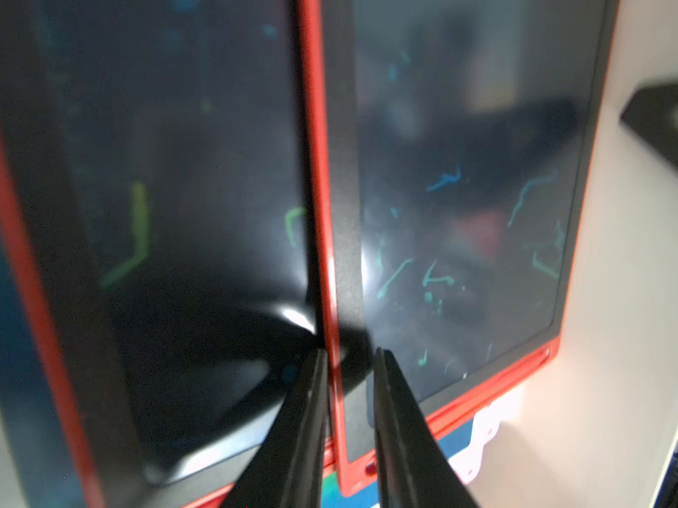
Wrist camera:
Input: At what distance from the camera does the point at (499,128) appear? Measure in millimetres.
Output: It's about 105 millimetres away.
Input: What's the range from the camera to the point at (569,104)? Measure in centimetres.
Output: Estimated at 12.1 centimetres.
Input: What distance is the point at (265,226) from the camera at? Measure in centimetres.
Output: Maybe 8.1 centimetres.
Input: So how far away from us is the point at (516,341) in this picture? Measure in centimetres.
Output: The depth is 14.9 centimetres.
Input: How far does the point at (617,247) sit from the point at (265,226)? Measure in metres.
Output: It comes to 0.172 metres.
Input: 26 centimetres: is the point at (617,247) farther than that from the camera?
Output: No.
